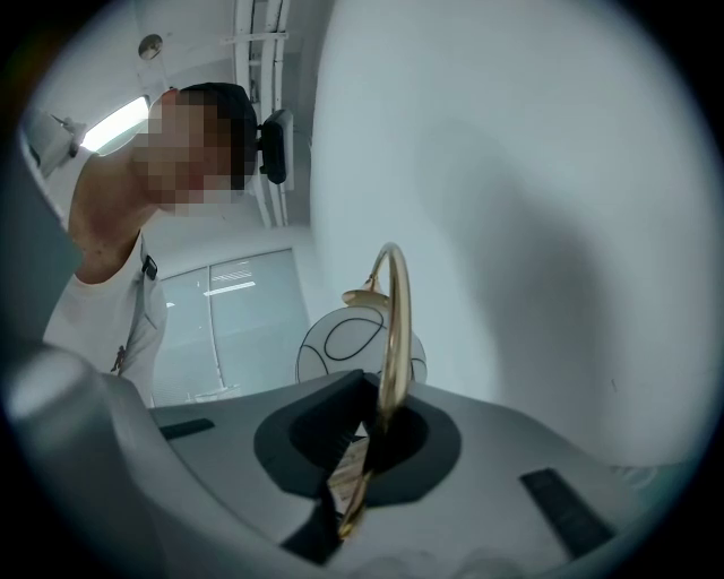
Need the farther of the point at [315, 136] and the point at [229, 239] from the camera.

the point at [229, 239]

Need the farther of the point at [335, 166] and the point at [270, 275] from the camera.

the point at [270, 275]

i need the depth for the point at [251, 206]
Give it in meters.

2.22 meters

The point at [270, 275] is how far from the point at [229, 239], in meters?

0.89 meters

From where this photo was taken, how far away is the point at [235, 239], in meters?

2.04 meters

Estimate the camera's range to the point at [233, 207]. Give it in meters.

2.13 meters

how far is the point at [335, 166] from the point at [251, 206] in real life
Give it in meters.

2.18 meters

